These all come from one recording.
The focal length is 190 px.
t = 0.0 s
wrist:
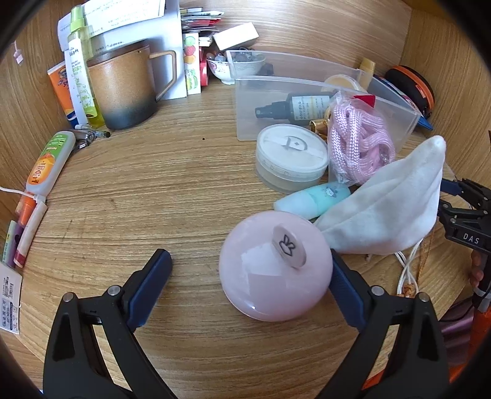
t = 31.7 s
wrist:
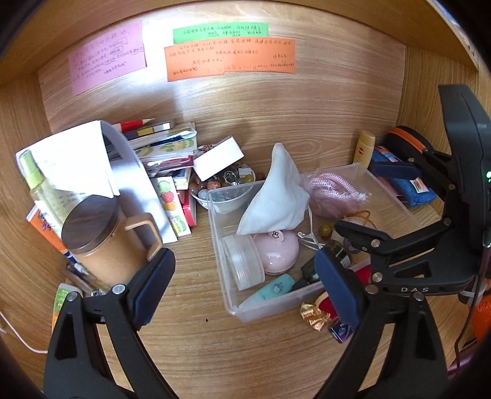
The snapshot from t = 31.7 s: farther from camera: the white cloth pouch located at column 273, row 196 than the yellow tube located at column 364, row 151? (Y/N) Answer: N
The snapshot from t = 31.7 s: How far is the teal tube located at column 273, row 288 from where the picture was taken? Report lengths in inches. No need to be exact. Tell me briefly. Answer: Maybe 8in.
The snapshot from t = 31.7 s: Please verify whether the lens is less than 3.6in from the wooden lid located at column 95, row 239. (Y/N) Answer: N
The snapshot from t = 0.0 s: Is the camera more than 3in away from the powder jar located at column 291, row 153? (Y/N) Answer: Y
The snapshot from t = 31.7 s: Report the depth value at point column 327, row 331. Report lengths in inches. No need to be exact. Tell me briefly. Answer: It's about 6in away.
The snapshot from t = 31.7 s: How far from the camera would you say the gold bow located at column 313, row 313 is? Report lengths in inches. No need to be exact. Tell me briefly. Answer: The camera is 6in from the gold bow located at column 313, row 313.
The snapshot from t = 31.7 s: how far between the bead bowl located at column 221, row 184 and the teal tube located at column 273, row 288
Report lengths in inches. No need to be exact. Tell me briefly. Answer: 6in
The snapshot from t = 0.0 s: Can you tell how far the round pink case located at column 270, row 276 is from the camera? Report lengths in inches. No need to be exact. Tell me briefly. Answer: Somewhere near 3in.
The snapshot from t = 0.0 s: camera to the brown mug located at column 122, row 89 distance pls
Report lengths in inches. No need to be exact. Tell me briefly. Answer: Maybe 6in.
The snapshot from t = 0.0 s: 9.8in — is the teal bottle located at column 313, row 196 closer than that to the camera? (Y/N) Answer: Y
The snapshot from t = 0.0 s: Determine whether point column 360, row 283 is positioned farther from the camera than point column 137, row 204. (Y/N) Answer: N
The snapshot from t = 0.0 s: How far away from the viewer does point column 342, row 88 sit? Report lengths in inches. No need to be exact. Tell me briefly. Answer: Its depth is about 6in.
